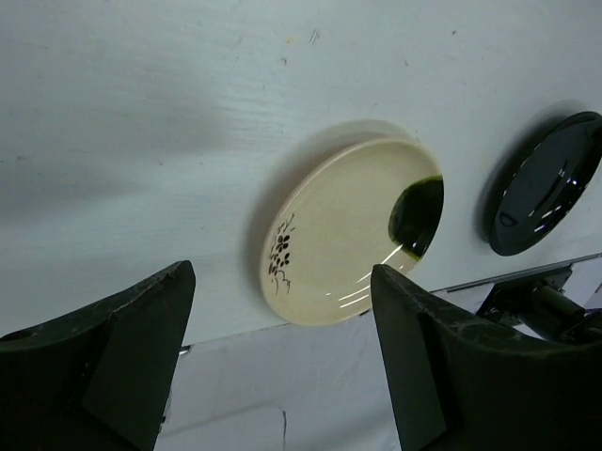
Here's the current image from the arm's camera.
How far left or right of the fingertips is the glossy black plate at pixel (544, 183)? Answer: 25.7 cm right.
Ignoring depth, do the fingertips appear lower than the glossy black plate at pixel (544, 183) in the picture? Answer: Yes.
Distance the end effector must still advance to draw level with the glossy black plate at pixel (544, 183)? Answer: 19.0 cm.
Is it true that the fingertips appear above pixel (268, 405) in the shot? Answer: Yes.
